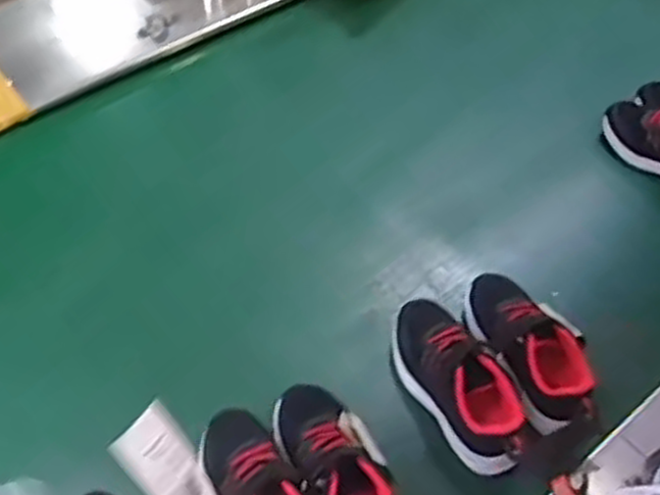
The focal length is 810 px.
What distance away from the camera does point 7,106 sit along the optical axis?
1.060 meters

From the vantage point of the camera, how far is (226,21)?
4.070 ft

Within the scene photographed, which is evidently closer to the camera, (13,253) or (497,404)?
(497,404)

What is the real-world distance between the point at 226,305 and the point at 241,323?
36mm

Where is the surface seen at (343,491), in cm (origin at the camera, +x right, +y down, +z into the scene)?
(1.1, 21.1, 73.4)

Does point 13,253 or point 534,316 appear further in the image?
point 13,253

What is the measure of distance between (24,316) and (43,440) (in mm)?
179

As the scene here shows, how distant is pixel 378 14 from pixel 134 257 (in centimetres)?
55.1

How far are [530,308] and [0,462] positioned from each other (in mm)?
757

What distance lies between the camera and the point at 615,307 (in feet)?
3.563

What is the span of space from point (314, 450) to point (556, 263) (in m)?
0.500

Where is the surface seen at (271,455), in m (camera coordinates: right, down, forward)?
(-0.052, 0.184, 0.744)

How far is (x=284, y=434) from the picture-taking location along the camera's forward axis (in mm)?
798

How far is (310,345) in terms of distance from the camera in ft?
4.266

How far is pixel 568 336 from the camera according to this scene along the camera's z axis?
839mm

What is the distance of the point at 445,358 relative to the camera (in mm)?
833

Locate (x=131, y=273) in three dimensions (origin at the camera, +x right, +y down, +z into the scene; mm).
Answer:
(-303, 37, 1240)

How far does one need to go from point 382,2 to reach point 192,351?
637 millimetres

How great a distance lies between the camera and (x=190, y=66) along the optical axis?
122.2 cm

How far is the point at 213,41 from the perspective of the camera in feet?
4.032
